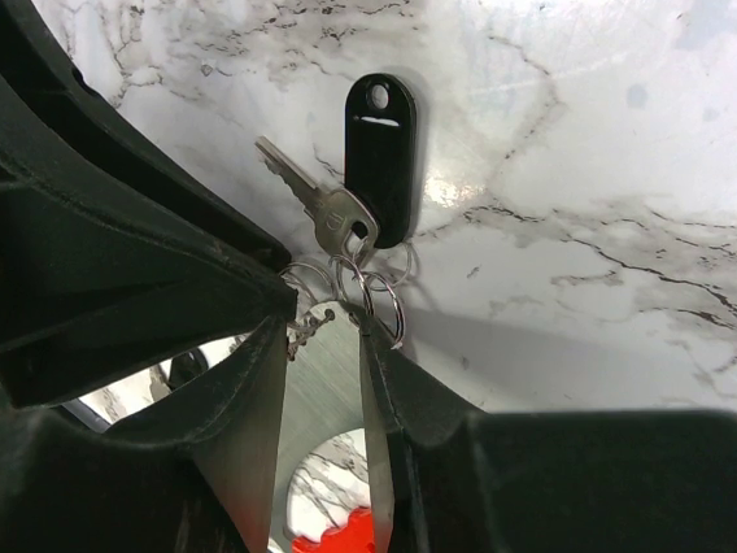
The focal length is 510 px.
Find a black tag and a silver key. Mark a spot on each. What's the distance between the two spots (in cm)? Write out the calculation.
Black tag: at (380, 110), depth ≈ 13.3 cm
Silver key: at (334, 210), depth ≈ 15.5 cm
Gap in the image plane ≈ 2.7 cm
Depth gap = 15.5 - 13.3 = 2.2 cm
Straight-line distance = √(gap in the image plane² + depth gap²) = √(2.7² + 2.2²) = 3.5 cm
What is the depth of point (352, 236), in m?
0.154
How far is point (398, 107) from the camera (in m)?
0.130
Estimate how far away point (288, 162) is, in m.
0.162
